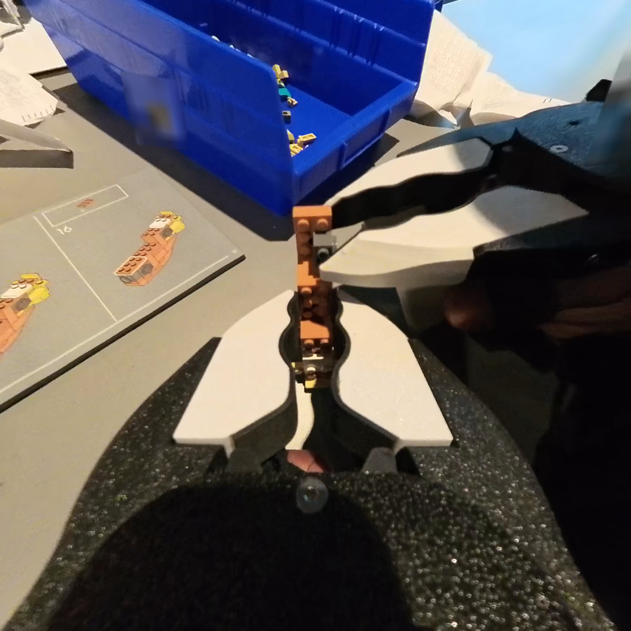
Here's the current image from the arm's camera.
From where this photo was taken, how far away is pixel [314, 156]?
18.7 cm
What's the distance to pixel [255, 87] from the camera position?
14.4 cm
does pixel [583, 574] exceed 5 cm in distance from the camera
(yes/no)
yes
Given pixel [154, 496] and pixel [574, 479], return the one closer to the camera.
pixel [154, 496]
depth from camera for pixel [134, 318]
16.6 cm
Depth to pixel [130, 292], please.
17.4 cm
